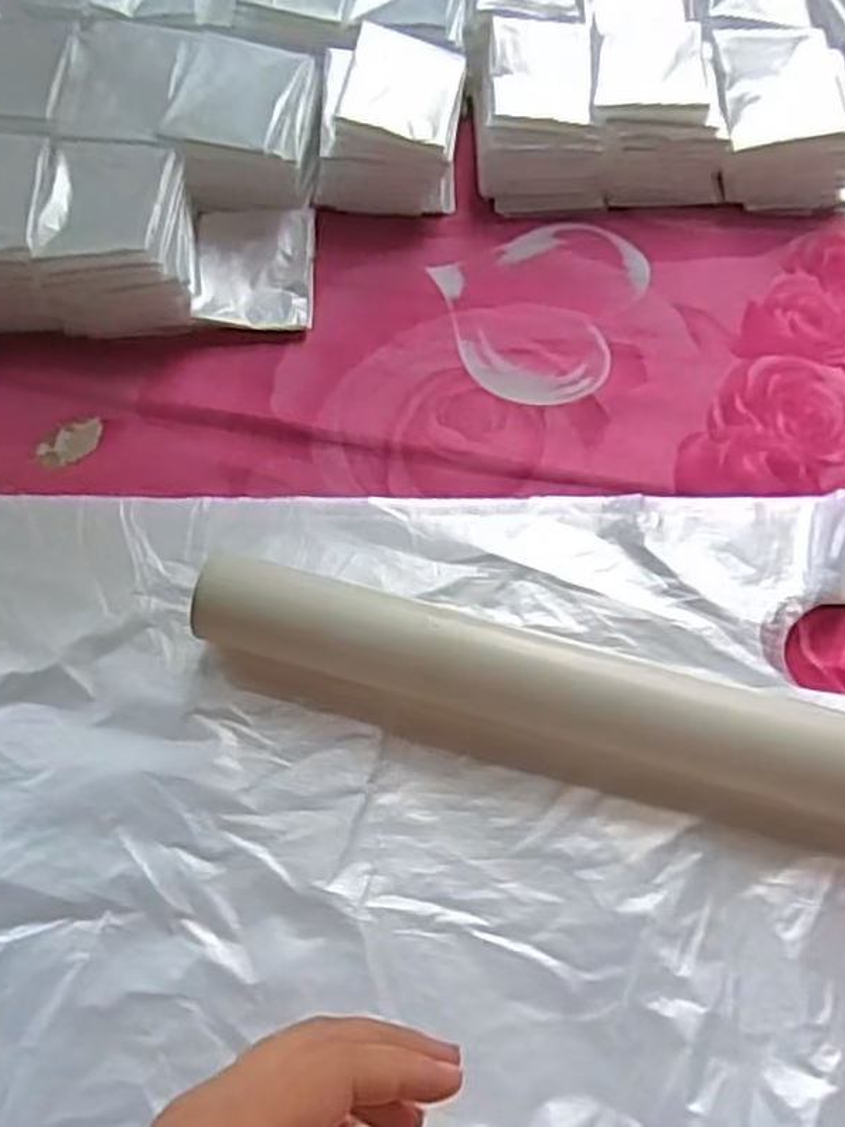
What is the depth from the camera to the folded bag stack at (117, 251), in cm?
50.6
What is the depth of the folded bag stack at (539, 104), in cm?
55.4
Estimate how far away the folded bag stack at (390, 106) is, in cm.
54.6
